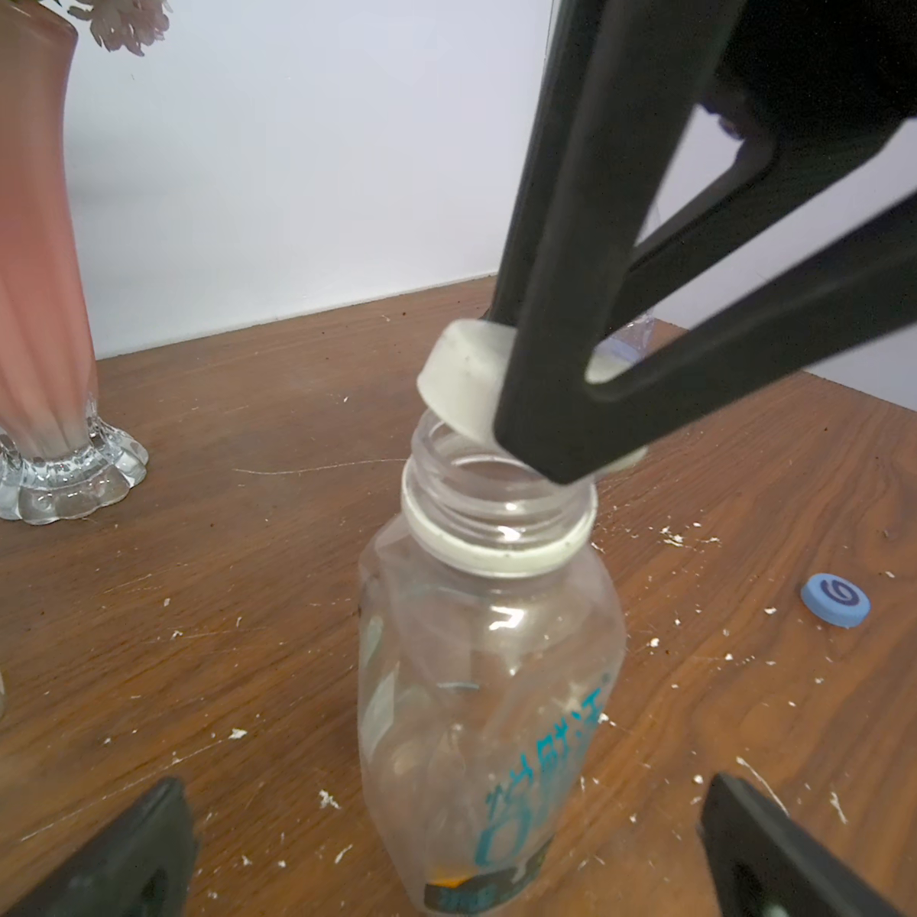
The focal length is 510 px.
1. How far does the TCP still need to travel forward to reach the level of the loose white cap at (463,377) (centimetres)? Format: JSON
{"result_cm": 2.3}
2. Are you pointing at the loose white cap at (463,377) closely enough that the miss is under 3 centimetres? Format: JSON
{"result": false}
